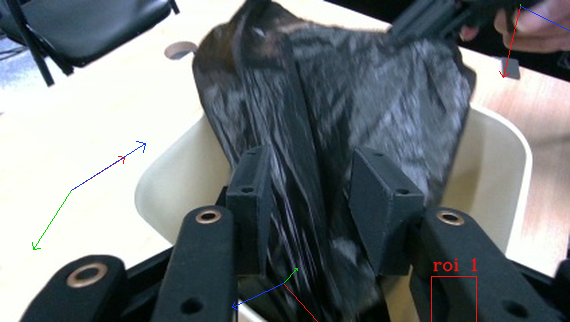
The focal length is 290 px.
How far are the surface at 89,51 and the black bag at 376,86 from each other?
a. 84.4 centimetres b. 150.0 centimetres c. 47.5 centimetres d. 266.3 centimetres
a. 84.4 centimetres
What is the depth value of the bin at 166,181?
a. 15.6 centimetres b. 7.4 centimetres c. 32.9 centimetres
a. 15.6 centimetres
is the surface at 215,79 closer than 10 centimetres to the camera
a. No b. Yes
a. No
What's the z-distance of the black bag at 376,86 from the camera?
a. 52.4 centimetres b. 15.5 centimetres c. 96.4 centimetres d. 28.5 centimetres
b. 15.5 centimetres
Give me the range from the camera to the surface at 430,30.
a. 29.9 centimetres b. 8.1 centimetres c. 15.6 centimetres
c. 15.6 centimetres
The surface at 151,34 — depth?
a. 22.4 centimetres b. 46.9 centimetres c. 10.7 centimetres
b. 46.9 centimetres
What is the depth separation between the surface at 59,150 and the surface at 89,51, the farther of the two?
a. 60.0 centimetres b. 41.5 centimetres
b. 41.5 centimetres
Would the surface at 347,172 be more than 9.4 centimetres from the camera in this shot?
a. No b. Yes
b. Yes
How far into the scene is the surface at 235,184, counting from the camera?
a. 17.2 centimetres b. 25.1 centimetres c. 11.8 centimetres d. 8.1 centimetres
d. 8.1 centimetres
